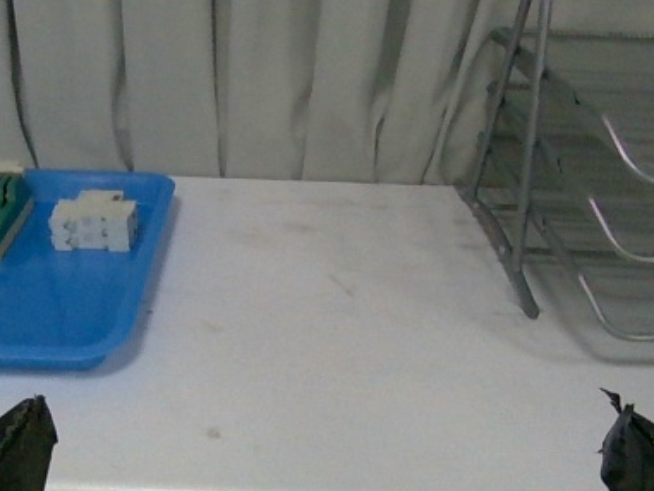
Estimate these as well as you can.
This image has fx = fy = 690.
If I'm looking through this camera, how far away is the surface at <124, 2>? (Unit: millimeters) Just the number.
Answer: 678
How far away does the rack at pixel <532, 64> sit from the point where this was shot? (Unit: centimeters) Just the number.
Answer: 59.6
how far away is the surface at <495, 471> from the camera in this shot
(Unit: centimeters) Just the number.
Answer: 44.4
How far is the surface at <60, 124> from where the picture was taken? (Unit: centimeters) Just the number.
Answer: 75.2
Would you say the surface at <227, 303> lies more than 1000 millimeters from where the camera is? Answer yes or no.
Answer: no
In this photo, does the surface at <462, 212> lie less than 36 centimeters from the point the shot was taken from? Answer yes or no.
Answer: no
